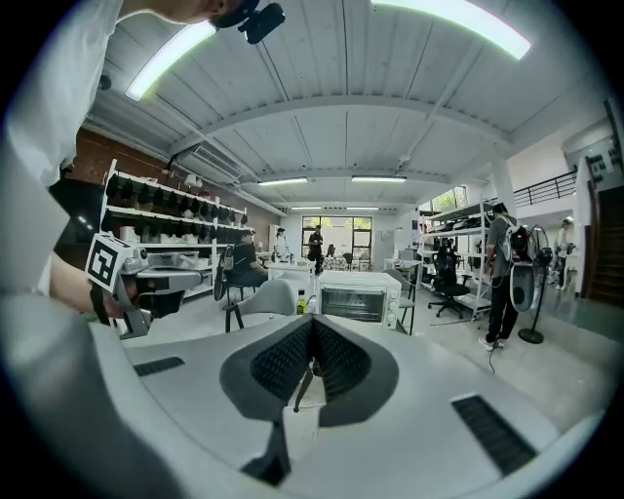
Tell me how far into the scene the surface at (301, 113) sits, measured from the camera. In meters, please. 1.510 meters
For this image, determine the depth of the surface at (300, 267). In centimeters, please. 205.3 centimeters
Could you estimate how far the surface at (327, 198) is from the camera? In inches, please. 203.2 inches
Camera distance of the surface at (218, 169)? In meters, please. 2.552 meters
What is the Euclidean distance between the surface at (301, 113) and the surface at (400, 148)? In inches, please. 75.7 inches
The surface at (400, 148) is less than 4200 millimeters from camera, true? yes
